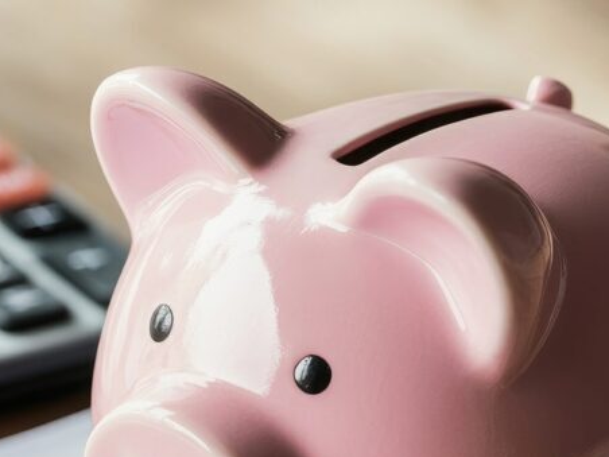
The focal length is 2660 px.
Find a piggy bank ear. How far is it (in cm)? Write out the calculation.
Pixel: (469, 250)
Opposite edges: (391, 163), (545, 336)
Apparent size = sqrt((545 - 391)^2 + (336 - 163)^2) = 232 px
Real size ≈ 3.2 cm
Distance = focal length * real size / apparent size = 2660 * 3.2 / 232 = 36.7 cm
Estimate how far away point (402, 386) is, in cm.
37.6
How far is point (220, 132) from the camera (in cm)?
39.3
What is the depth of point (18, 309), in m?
0.503
